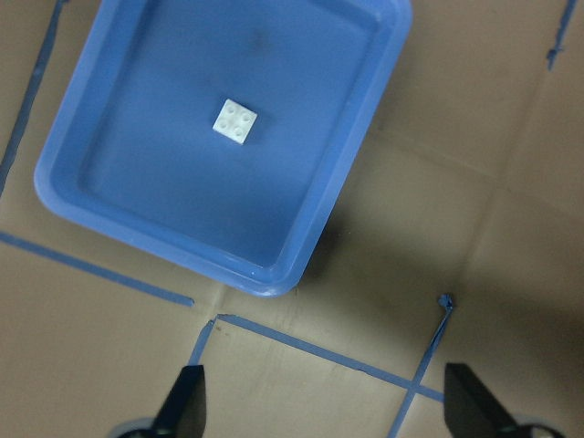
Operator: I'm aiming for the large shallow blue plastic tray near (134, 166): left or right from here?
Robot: left
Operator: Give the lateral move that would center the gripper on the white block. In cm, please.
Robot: 7.2 centimetres left
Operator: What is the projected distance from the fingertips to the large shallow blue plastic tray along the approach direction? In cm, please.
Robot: 26.9 centimetres
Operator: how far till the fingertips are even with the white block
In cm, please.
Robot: 27.0 centimetres
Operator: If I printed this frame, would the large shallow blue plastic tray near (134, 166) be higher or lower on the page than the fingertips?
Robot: higher
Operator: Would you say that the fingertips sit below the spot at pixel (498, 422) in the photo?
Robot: no
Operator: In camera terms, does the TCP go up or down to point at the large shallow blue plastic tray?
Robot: up
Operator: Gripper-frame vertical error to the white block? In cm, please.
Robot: 12.6 centimetres up
